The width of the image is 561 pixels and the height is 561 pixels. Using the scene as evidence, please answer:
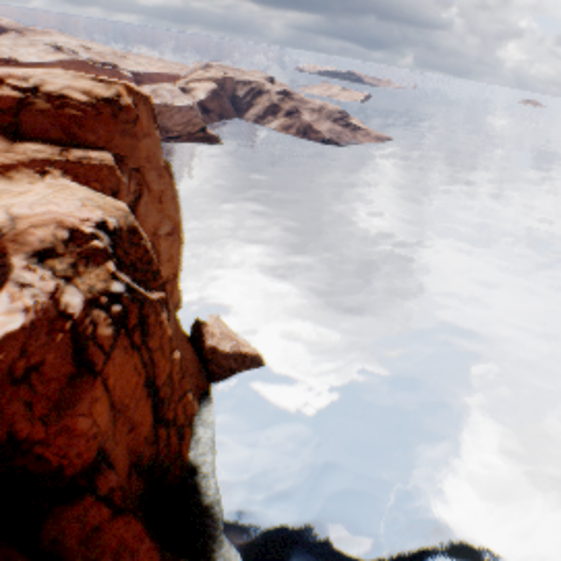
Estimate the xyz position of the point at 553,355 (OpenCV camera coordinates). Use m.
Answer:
(26.13, 7.29, 61.97)

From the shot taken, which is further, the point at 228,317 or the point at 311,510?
the point at 228,317

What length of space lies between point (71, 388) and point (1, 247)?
734 centimetres

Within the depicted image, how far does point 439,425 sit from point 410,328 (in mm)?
15608

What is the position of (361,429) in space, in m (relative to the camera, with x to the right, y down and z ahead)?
(6.07, 10.08, 49.17)

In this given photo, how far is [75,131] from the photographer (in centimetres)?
5034

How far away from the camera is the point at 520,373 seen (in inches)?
2290

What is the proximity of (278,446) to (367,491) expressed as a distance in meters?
6.76

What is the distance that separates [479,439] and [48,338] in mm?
31026

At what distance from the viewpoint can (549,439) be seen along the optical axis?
49.3 m

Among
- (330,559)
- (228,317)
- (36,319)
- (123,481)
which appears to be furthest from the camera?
(228,317)

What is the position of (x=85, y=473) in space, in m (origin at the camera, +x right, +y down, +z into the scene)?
(-7.52, 7.54, 32.34)

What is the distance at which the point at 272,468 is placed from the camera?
1769 inches

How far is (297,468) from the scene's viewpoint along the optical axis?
45.0m

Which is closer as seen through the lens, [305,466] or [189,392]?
[189,392]

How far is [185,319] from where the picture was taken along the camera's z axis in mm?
62250

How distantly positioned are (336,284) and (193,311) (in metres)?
16.2

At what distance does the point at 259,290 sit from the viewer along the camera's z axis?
6932 cm

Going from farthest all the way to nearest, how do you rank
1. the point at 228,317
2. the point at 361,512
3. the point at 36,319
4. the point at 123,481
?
the point at 228,317
the point at 361,512
the point at 123,481
the point at 36,319

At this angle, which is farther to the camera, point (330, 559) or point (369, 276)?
point (369, 276)

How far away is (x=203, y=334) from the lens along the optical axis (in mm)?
54151

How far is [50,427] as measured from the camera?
30093mm

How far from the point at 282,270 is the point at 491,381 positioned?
2726cm
